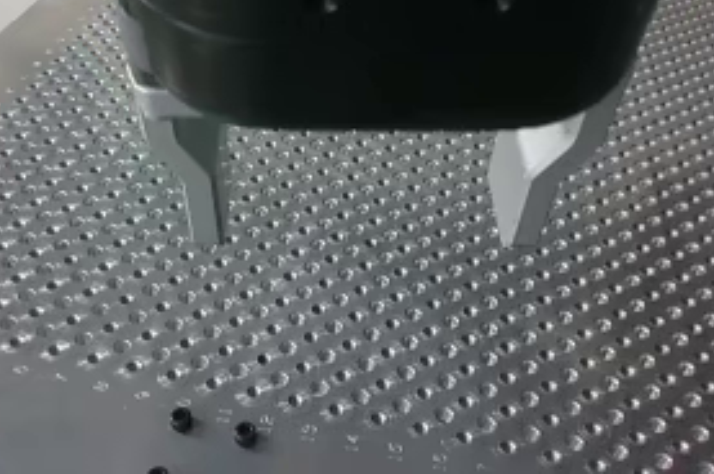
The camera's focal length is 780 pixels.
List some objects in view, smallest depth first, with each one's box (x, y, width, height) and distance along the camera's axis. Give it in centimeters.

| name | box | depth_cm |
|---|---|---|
| black bolt | [235, 422, 23, 26] | 34.8 |
| black bolt | [170, 407, 23, 26] | 35.8 |

